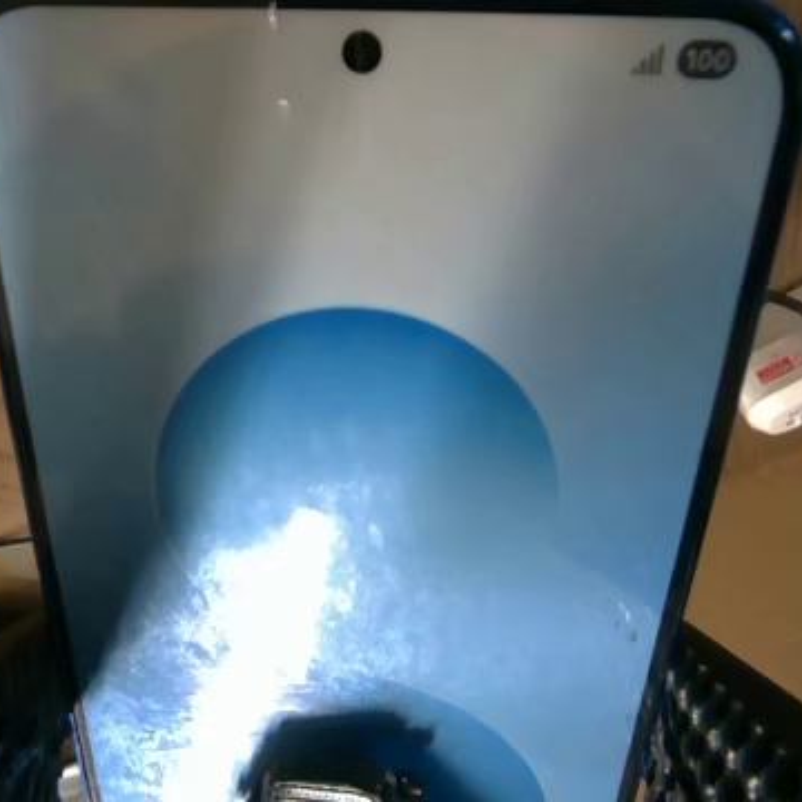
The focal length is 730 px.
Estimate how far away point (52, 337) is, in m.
0.074
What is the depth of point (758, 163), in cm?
6.4
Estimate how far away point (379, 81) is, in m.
0.063
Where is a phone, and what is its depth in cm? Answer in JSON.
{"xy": [375, 226], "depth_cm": 6.8}
